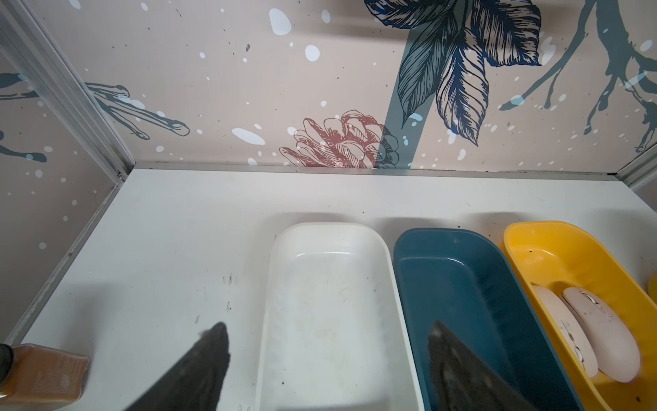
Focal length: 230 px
Determine whether the white box seen at (330, 228) is positioned at a distance of less than 7 in from the camera.

No

Distance from camera: which is greater, the white desk seen at (178, 232) or the surface at (466, 375)?

That would be the white desk seen at (178, 232).

depth from camera for the surface at (101, 341)
Give it in inches. Roughly is fine.

11 in, roughly.

How far is the white box seen at (330, 228) from the white desk seen at (178, 232), in inches? Roughly is fine.

It's about 10 in.

depth of the surface at (76, 145)
Give it in inches. Roughly is fine.

Looks like 16 in.

Range to the surface at (262, 86), in inches? Roughly is fine.

Around 16 in.

what is distance of the surface at (153, 131) to the camera
Give it in inches. Roughly is fine.

Close to 18 in.

